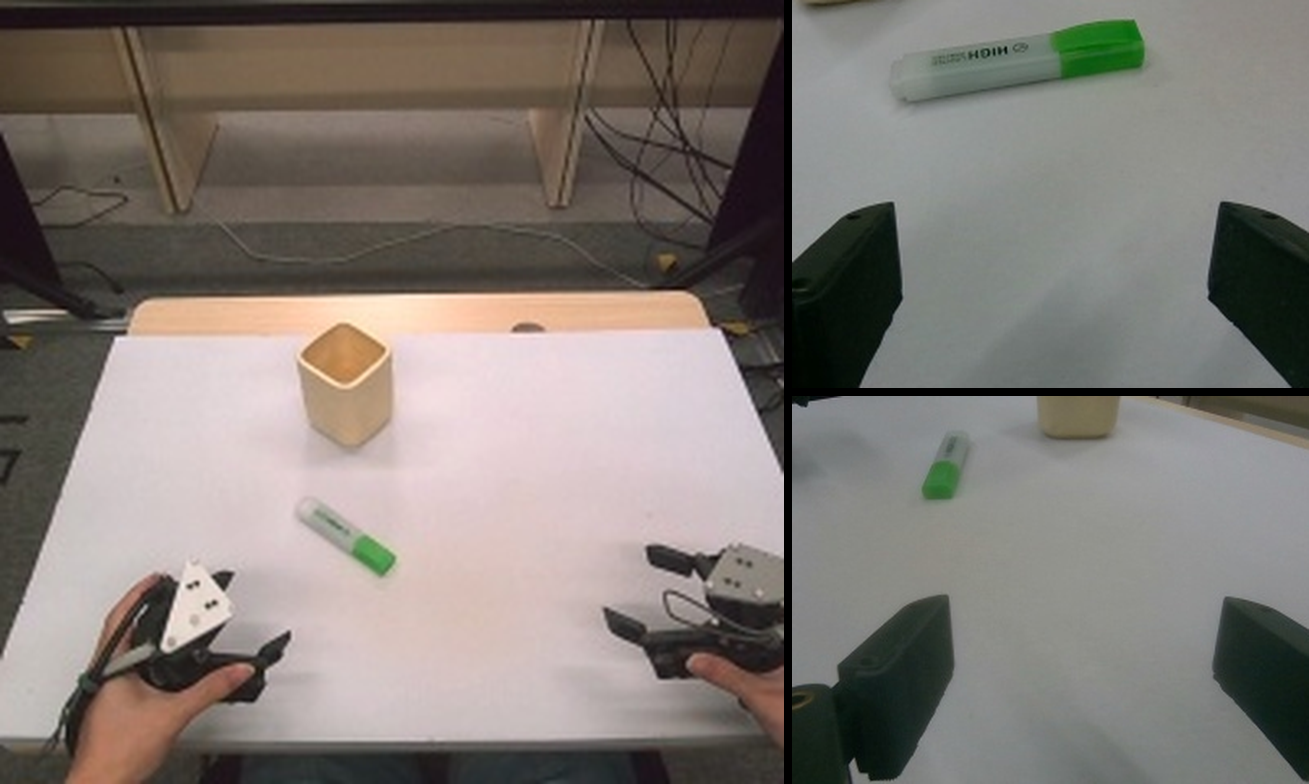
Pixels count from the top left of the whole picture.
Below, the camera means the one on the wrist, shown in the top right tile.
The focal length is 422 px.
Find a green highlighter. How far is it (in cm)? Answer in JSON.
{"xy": [1017, 57], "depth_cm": 20.7}
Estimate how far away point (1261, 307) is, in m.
0.08
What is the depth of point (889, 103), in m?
0.22
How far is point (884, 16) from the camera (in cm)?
26.3
